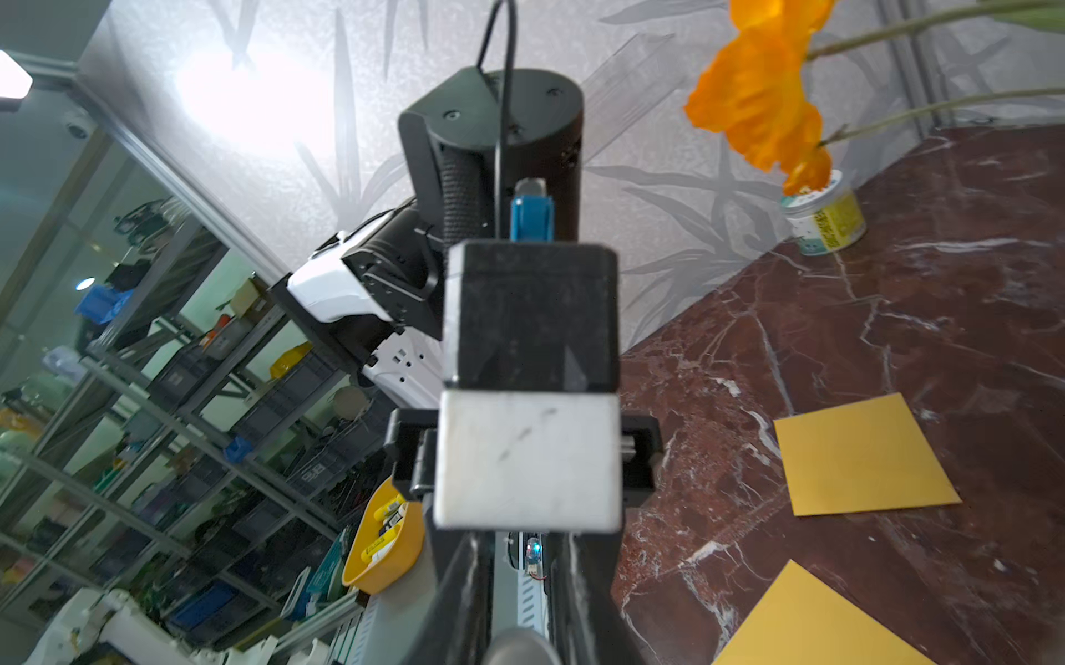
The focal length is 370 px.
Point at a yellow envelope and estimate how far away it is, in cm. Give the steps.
Pixel: (860, 458)
Edge pixels: (854, 403), (877, 509)
Apparent size = sqrt((877 - 854)^2 + (509 - 403)^2) = 108 px
True size: about 10.2 cm
Depth = focal length * true size / apparent size = 370 * 10.2 / 108 = 34.9 cm
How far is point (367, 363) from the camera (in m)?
0.418
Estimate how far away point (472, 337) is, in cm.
6.1
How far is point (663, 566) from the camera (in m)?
0.402
